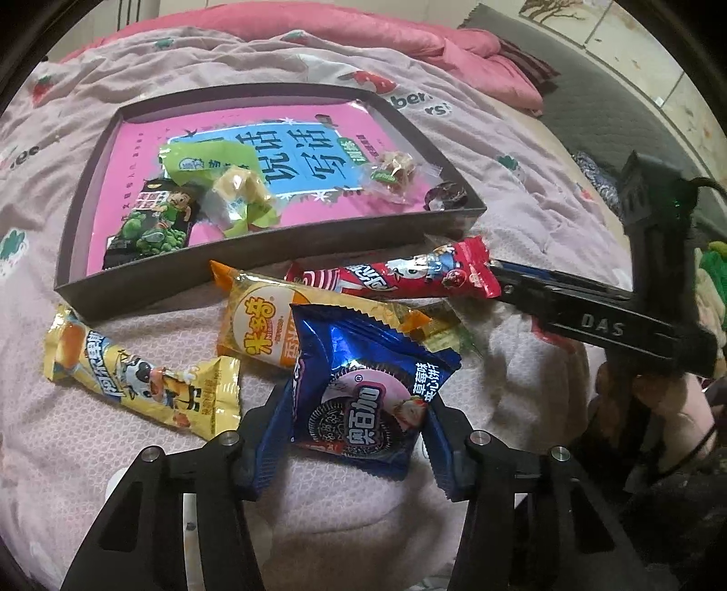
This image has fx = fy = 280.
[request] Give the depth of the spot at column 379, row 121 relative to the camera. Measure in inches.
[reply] It's 10.8 in away.
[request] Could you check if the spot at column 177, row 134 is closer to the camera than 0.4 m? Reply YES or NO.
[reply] YES
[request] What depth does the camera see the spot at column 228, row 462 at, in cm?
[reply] Looks like 6.5 cm.
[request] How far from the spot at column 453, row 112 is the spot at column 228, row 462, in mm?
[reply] 470 mm or so.
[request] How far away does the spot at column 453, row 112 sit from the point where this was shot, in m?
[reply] It's about 0.330 m away.
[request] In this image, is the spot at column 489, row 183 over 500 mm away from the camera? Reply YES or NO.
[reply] NO
